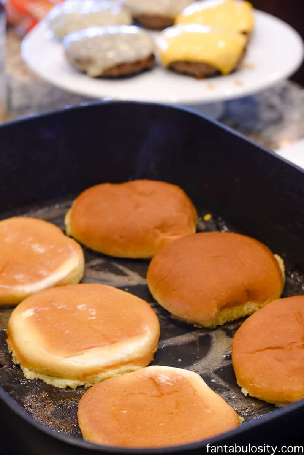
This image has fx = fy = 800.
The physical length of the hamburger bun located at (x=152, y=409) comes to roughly 10.3 cm.
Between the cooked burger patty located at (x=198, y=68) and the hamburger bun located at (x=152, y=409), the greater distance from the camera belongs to the cooked burger patty.
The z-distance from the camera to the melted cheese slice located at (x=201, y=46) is 85.5 cm.
